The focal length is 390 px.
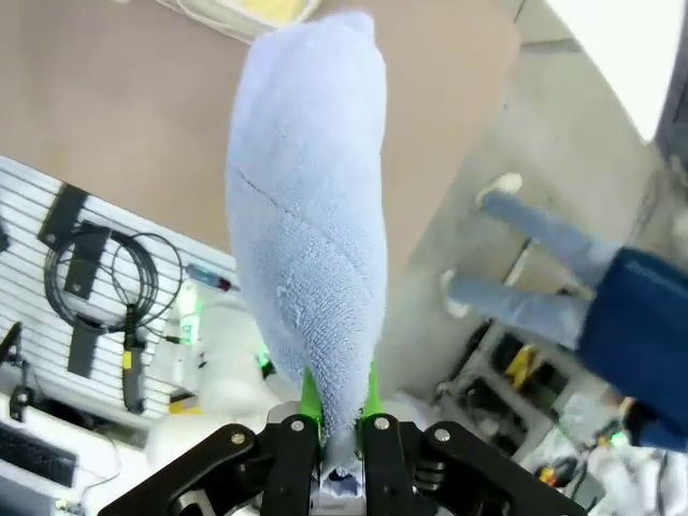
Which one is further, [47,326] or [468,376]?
[468,376]

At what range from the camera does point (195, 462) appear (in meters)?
0.10

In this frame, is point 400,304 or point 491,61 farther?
point 400,304

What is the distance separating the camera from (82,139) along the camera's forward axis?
439mm

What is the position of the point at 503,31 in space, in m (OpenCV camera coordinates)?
(0.291, -0.430, 0.579)

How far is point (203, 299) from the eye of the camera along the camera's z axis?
726 millimetres

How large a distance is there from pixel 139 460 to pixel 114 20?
87.1 centimetres

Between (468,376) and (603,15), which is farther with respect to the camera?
(468,376)

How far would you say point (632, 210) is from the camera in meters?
2.33

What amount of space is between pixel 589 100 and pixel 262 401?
2340 millimetres

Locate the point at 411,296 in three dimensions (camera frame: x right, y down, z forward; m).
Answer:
(0.327, 0.143, 1.885)

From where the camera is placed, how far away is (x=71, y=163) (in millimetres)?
445

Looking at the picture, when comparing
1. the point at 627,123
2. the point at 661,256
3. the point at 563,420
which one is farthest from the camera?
the point at 661,256

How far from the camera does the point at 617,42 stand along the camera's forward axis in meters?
0.68

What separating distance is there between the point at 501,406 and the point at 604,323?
127.6 centimetres

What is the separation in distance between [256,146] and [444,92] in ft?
1.73

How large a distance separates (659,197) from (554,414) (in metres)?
2.22

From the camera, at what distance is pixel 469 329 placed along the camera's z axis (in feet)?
6.92

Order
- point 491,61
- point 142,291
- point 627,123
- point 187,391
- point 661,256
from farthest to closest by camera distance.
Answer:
point 661,256 → point 627,123 → point 187,391 → point 142,291 → point 491,61

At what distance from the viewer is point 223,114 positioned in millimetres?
498

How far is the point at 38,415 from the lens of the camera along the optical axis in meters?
0.62

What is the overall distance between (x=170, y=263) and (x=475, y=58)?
26.42 inches

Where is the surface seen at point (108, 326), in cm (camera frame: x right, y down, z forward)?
(-47.4, 11.9, 67.7)
